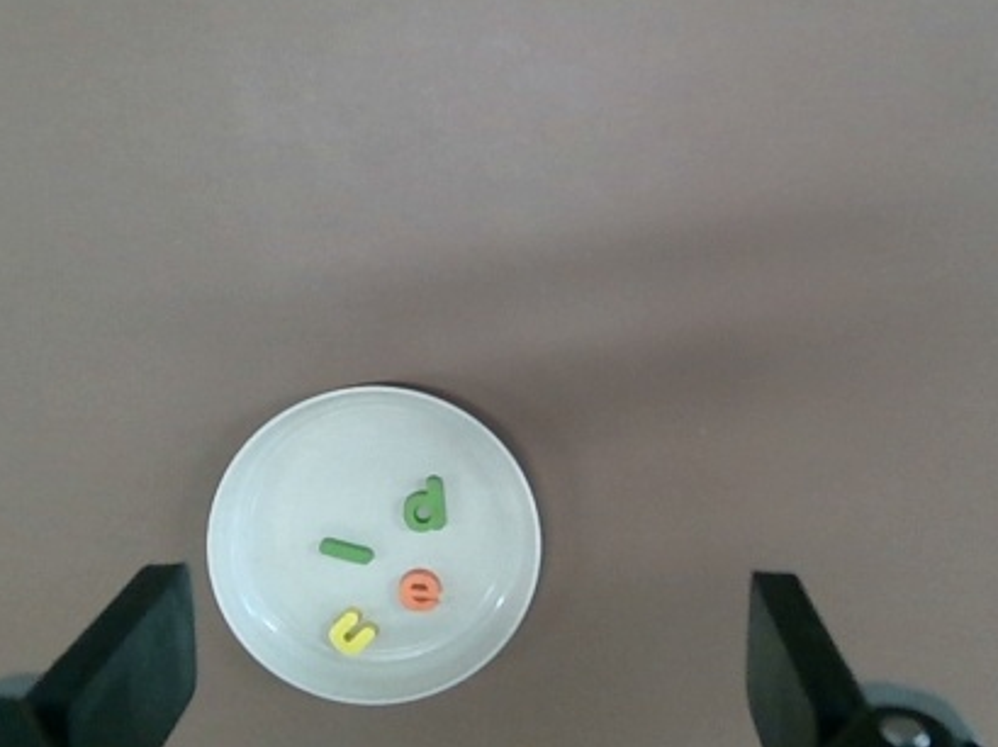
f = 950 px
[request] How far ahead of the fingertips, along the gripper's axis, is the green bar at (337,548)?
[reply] 398 millimeters
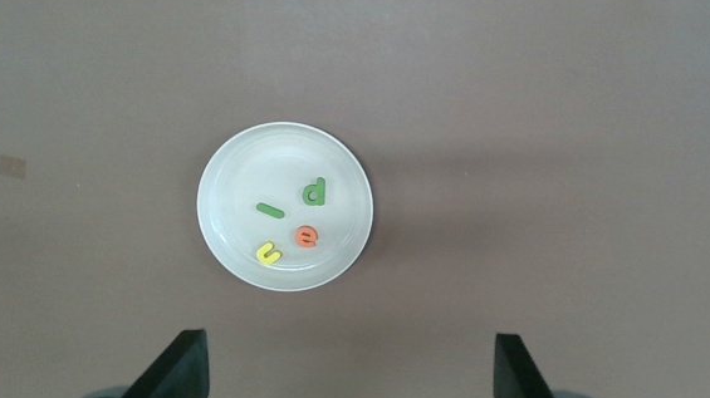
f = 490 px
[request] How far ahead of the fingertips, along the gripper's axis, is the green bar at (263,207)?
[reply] 405 millimeters
